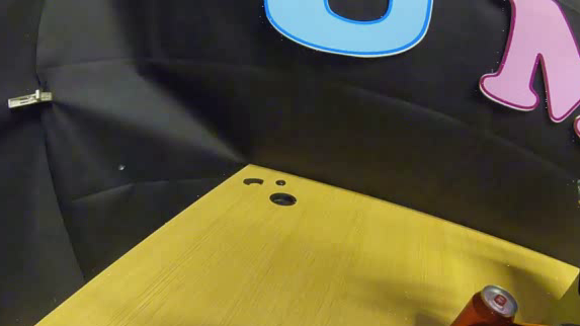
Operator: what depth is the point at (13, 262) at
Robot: 0.478 m
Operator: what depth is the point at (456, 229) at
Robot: 0.658 m
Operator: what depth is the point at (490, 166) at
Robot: 0.561 m
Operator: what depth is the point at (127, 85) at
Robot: 0.653 m
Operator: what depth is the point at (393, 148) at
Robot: 0.623 m
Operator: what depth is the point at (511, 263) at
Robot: 0.554 m
